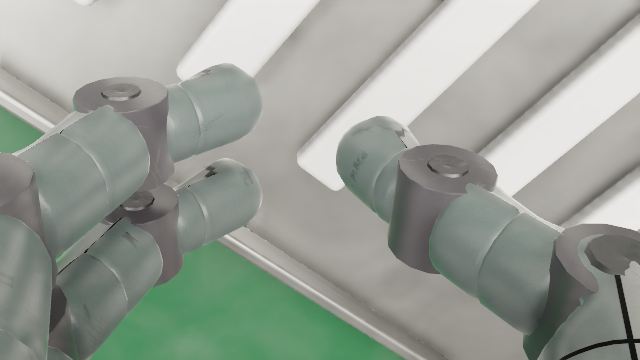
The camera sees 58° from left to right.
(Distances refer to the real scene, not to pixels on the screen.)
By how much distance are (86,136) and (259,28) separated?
9.1cm

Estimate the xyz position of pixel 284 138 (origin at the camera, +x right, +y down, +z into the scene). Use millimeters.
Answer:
(-12, -15, 201)

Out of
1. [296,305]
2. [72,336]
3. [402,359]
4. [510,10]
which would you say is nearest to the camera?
[72,336]

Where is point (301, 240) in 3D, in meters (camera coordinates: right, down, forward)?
(-0.007, 0.024, 0.225)

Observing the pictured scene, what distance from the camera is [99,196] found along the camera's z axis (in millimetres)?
87

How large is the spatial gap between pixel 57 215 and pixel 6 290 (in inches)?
0.81

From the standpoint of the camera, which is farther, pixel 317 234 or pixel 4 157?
pixel 317 234

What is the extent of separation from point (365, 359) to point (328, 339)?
0.022m

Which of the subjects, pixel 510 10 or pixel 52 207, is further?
pixel 510 10

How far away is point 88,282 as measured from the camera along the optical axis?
0.310 ft

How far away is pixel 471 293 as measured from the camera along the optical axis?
99 millimetres

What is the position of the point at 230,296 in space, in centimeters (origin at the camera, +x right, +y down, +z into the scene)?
(-3.8, 5.0, 24.4)

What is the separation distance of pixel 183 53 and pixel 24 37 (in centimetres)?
4.9

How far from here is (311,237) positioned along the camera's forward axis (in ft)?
0.735

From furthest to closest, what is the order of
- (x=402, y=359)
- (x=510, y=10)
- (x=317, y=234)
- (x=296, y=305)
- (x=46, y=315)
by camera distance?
(x=402, y=359) → (x=296, y=305) → (x=317, y=234) → (x=510, y=10) → (x=46, y=315)

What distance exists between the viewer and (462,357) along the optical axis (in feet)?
0.866

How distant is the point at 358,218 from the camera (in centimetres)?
22.0

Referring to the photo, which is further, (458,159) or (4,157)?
(458,159)

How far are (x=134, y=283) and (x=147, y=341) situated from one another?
16.9cm

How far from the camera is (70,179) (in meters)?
0.082

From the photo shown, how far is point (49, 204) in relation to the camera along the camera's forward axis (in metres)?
0.079

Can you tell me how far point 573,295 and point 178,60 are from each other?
0.468ft

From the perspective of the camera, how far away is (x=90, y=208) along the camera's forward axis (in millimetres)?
85
